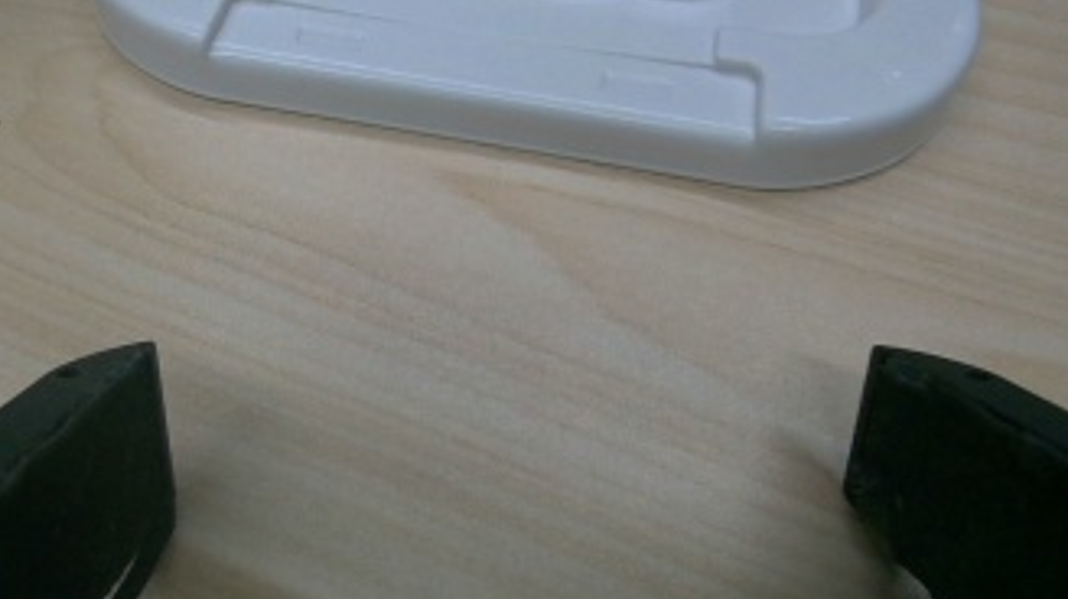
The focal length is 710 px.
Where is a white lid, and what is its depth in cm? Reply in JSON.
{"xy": [737, 56], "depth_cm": 11.8}
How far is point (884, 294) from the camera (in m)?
0.111
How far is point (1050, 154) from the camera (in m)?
0.124
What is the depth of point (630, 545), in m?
0.093
